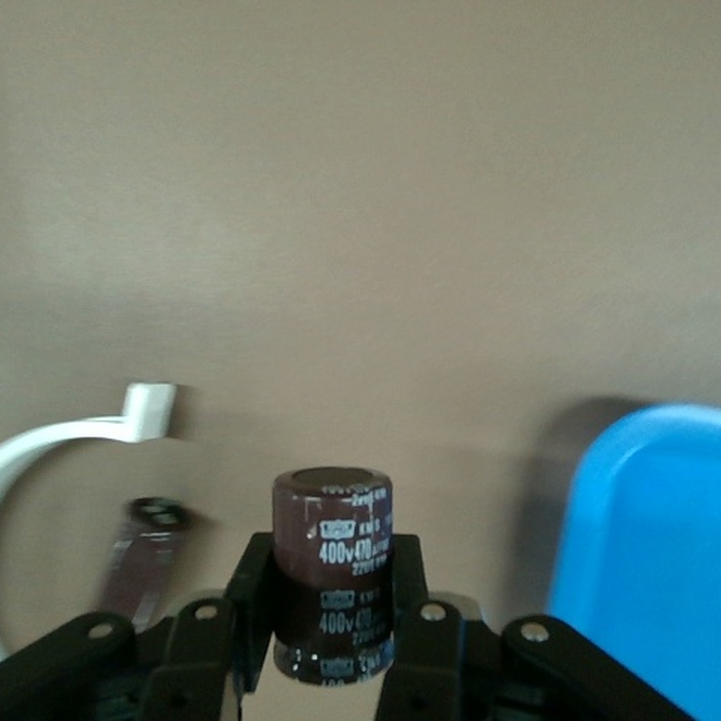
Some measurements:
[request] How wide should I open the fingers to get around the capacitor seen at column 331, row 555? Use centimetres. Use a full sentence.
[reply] Side to side, the width of the capacitor seen at column 331, row 555 is about 2.7 cm.
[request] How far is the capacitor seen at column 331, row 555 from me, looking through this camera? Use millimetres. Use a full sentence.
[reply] From the viewpoint of this photo, the capacitor seen at column 331, row 555 is 133 mm away.
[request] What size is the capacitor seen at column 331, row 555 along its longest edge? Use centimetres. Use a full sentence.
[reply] Tip to tip, the capacitor seen at column 331, row 555 measures about 5.0 cm.
